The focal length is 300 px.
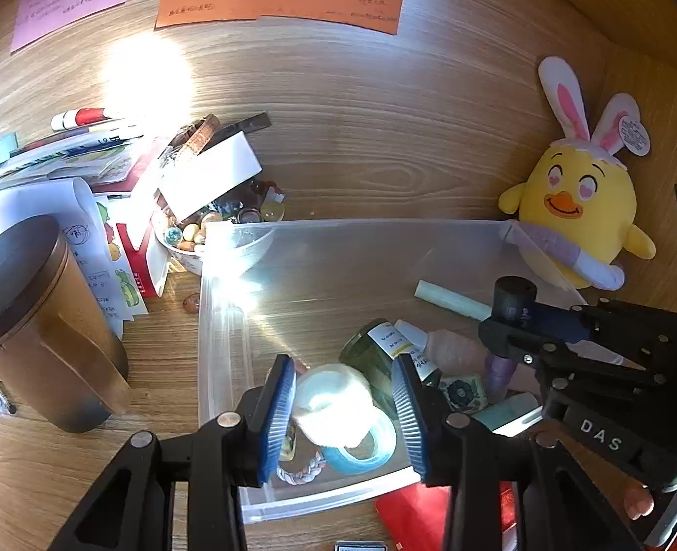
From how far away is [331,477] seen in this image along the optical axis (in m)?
0.138

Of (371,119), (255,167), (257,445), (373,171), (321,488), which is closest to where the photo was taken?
(257,445)

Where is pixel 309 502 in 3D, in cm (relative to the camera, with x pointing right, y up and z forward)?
(-0.9, -7.2, 7.6)

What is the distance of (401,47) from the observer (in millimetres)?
214

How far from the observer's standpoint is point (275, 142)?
256 millimetres

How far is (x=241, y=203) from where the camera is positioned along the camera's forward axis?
227 mm

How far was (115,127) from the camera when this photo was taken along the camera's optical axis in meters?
0.158

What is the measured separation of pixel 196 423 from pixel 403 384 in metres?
0.136

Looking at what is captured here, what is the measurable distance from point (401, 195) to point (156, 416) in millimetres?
312

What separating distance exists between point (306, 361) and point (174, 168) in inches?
6.12

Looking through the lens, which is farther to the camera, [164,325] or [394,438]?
[164,325]

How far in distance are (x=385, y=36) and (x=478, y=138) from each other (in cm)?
15.8

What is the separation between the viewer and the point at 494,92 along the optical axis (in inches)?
10.05

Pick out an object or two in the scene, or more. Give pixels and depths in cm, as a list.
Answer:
- soft cloth chick plush (586, 204): 22.8 cm

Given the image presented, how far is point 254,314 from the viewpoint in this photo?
22.4 centimetres

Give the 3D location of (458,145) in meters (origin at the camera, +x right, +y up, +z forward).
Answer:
(0.133, 0.147, 0.297)

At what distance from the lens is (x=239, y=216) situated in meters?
0.218

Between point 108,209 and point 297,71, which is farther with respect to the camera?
point 297,71
